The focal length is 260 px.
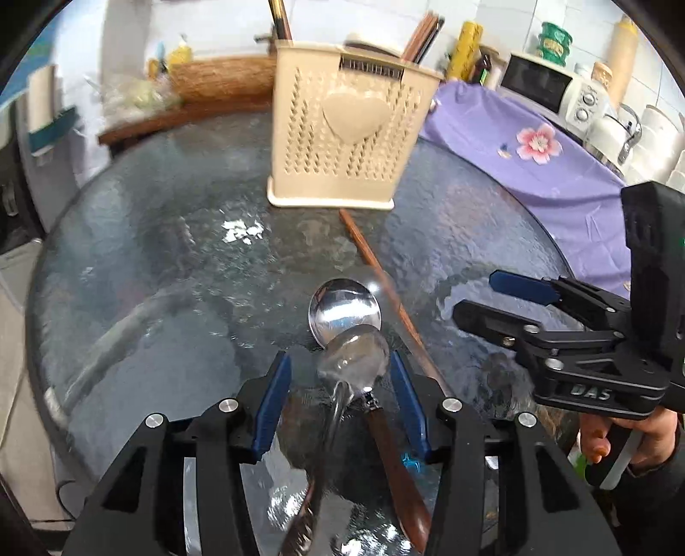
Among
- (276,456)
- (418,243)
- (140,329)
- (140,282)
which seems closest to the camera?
(276,456)

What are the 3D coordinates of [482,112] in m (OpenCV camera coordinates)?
(0.520, -0.650, 0.708)

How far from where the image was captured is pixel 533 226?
1.213 ft

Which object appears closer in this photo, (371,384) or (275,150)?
(371,384)

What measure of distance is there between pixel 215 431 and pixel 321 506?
82mm

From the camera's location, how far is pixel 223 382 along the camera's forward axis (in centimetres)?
13.2

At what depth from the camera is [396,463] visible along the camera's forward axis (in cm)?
11.1

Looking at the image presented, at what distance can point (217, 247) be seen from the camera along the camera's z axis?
7.76 inches

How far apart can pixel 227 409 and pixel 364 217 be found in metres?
0.224

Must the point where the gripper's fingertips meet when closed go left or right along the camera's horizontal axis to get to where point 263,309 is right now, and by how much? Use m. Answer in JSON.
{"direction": "left", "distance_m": 0.052}

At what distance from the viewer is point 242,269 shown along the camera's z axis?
18.7cm

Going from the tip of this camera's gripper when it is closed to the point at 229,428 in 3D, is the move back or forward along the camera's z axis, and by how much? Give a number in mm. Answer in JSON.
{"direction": "back", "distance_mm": 64}

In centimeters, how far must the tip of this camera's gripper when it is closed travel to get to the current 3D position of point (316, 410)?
3.6

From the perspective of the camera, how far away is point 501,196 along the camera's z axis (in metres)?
0.420

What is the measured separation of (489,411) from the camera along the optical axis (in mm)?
146

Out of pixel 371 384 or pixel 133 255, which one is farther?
pixel 133 255

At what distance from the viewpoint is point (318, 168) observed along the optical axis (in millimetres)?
222

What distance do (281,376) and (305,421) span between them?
45 millimetres

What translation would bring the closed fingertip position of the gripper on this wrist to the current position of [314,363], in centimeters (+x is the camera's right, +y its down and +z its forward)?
(-1.7, 1.0, 2.2)

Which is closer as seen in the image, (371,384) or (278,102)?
(371,384)

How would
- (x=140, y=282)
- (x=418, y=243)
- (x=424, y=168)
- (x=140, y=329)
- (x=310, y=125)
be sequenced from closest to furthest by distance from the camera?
(x=140, y=329), (x=140, y=282), (x=310, y=125), (x=418, y=243), (x=424, y=168)

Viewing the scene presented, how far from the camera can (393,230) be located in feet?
0.833

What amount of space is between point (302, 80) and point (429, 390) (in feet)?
0.703

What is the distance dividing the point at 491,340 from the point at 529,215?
1.412 feet

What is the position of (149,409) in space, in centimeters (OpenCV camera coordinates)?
(-11.0, 7.0, 10.9)

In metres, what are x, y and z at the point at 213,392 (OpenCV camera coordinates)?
(-0.072, 0.059, 0.127)

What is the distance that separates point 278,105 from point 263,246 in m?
0.118
